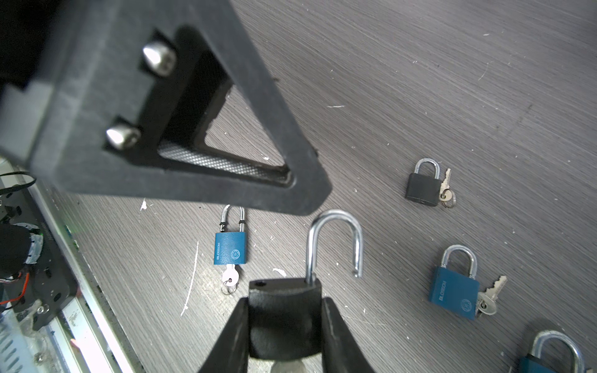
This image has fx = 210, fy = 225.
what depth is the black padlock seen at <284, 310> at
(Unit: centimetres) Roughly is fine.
8

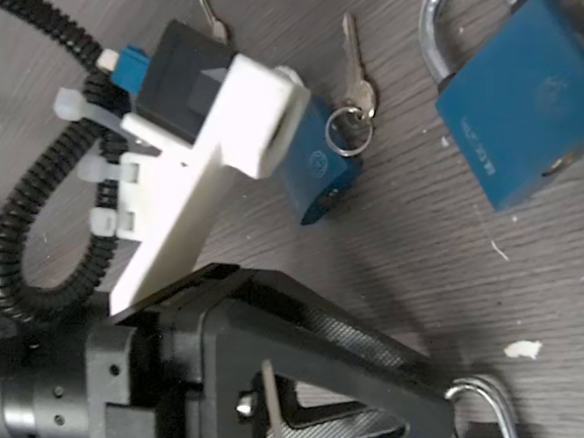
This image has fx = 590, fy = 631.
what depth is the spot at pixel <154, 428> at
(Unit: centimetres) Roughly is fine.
16

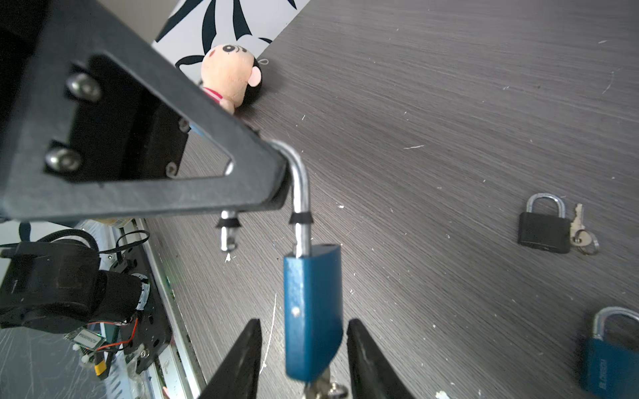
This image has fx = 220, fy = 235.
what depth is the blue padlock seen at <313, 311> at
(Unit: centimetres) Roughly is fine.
7

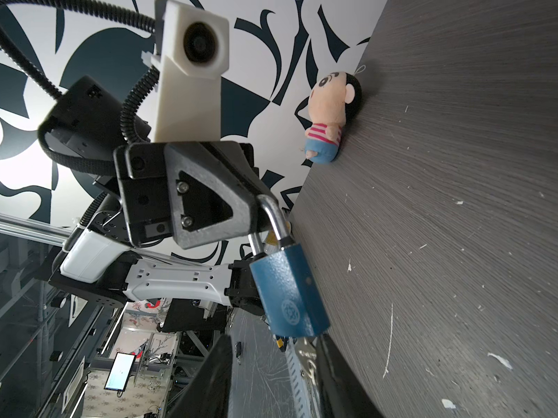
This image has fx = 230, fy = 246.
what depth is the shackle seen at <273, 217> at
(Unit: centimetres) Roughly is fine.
11

